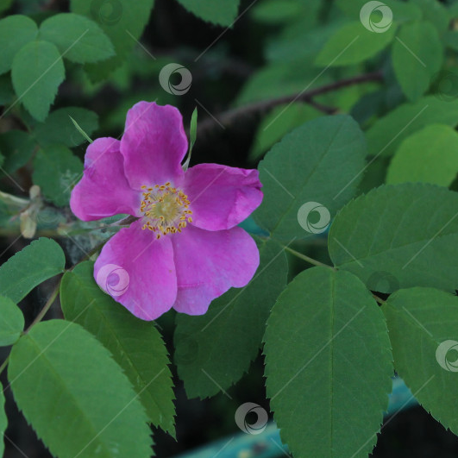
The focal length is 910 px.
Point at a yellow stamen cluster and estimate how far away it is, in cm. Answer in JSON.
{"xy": [165, 209], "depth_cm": 20.3}
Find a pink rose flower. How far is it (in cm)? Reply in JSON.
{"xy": [168, 217], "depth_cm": 20.3}
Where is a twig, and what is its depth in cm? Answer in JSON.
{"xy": [283, 100], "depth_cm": 30.7}
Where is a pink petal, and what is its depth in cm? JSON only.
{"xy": [138, 272], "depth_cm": 19.1}
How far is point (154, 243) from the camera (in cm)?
20.0
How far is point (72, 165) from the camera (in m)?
0.229
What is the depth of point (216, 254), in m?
0.196
